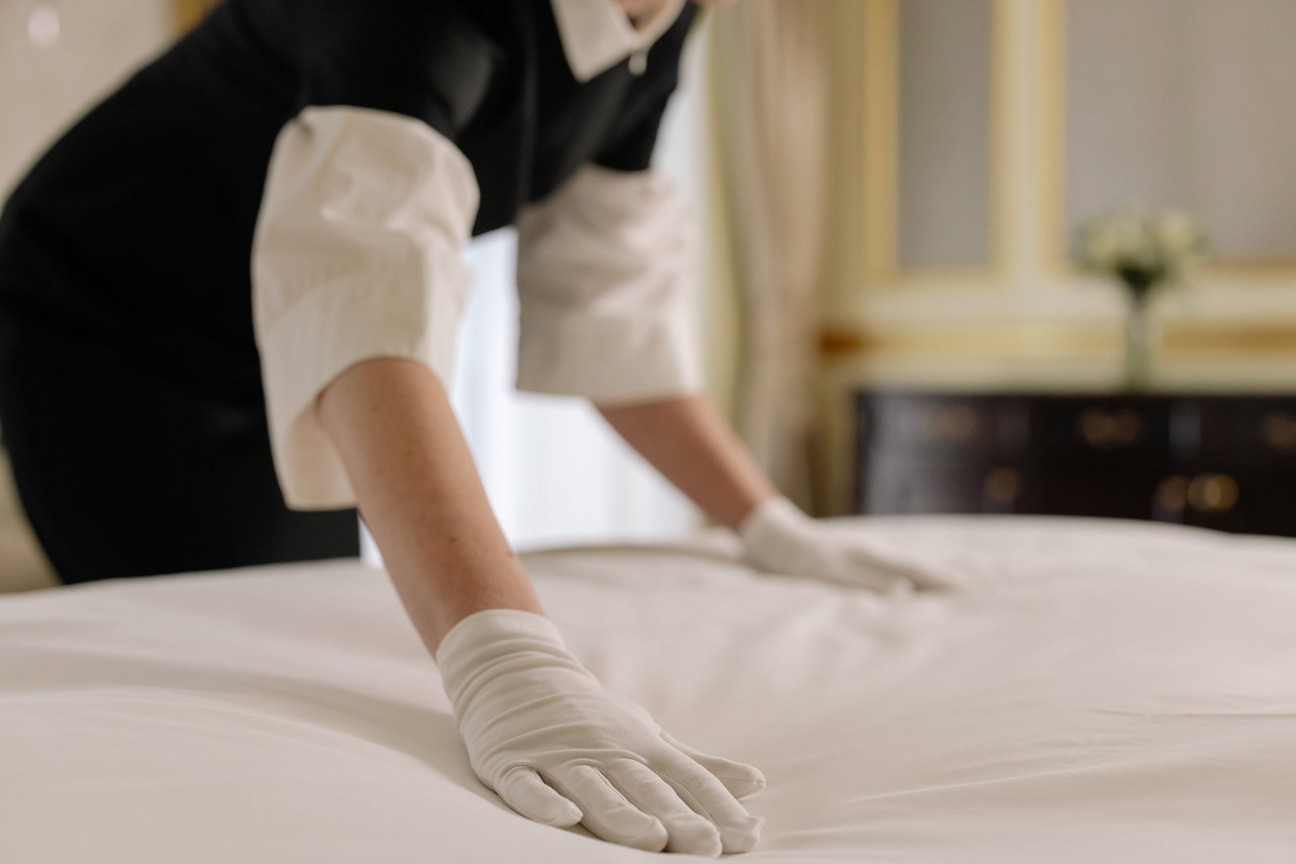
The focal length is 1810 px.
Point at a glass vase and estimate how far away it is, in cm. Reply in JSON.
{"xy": [1138, 345], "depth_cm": 345.4}
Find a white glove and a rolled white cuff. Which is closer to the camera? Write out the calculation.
White glove: at (584, 744), depth ≈ 100.6 cm
Rolled white cuff: at (354, 270), depth ≈ 122.5 cm
Depths: 100.6 < 122.5
Closer: white glove
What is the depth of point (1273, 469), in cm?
306.5
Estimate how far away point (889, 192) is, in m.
4.10
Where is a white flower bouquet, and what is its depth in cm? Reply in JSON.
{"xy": [1139, 270], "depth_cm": 339.3}
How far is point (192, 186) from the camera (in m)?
1.55
